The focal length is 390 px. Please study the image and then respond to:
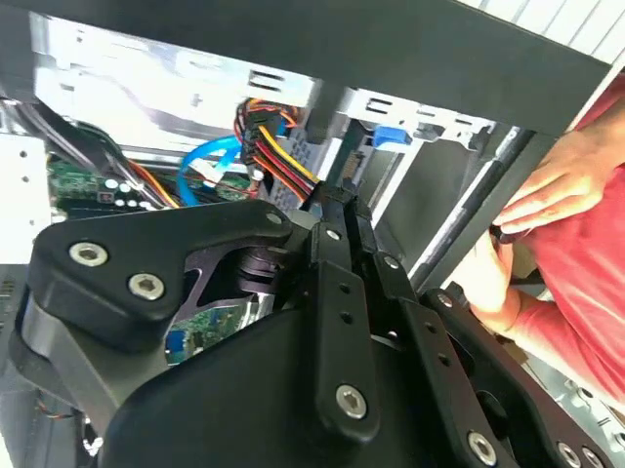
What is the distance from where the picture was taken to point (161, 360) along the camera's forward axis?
73 mm

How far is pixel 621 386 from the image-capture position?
0.634 metres

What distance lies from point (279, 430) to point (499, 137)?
0.570 feet

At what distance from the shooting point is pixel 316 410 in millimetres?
61

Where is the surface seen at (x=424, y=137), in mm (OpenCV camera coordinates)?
(55, -45, 187)

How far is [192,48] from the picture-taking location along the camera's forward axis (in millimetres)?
115

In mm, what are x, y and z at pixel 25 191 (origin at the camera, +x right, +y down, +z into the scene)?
(-103, -14, 138)

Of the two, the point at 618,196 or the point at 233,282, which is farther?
the point at 618,196

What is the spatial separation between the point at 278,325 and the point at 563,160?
0.477m

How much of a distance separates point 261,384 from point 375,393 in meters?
0.021

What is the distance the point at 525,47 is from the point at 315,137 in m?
0.089

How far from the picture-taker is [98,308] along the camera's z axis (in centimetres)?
6.6

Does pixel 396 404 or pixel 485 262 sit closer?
pixel 396 404

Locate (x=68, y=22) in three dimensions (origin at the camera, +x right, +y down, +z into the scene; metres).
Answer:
(-0.066, -0.057, 0.104)

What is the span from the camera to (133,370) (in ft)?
0.223

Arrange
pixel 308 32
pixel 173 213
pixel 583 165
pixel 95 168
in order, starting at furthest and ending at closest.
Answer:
1. pixel 583 165
2. pixel 95 168
3. pixel 308 32
4. pixel 173 213

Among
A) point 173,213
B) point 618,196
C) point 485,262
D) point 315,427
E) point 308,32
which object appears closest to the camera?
point 315,427

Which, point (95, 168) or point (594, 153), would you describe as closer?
point (95, 168)

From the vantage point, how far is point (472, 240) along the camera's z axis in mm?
229

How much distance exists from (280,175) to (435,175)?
0.128m

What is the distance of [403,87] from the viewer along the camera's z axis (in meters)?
0.146

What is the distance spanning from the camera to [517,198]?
0.455 metres

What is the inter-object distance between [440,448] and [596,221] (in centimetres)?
74.7
